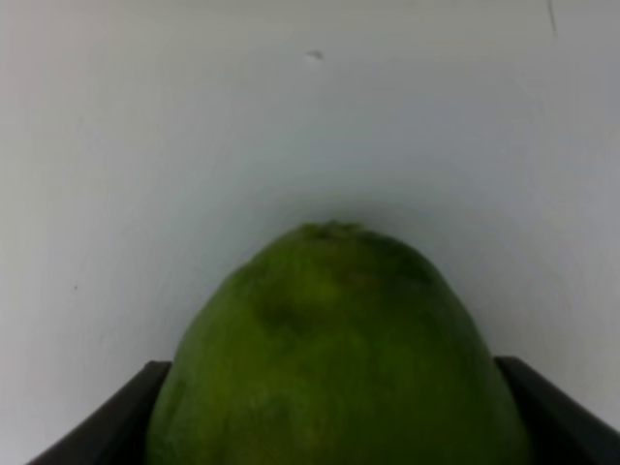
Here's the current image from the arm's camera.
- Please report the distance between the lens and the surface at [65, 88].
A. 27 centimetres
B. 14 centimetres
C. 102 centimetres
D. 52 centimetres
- B
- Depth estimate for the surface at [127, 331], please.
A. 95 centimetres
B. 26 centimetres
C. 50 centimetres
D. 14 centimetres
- D
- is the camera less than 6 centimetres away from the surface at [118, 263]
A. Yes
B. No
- B
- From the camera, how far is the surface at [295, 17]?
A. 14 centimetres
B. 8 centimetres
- A
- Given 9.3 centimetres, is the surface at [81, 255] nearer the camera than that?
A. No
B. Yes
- A
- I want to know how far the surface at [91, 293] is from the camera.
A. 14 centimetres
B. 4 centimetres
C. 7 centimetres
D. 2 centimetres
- A
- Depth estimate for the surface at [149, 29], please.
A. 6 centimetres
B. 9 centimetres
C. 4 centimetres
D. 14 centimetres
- D
